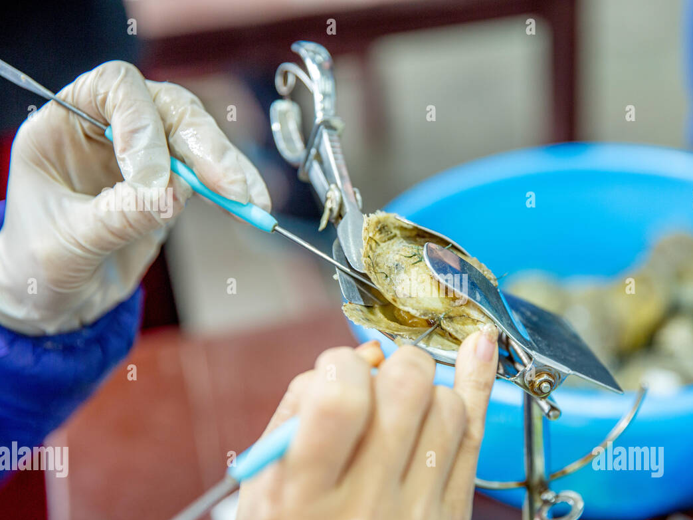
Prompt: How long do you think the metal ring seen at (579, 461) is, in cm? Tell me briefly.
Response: I'd put the metal ring seen at (579, 461) at 7.8 cm.

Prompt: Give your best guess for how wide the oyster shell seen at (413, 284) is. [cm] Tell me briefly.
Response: I'd estimate 5.7 cm.

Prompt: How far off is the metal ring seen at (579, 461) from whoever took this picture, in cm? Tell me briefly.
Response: Maybe 40.3 cm.

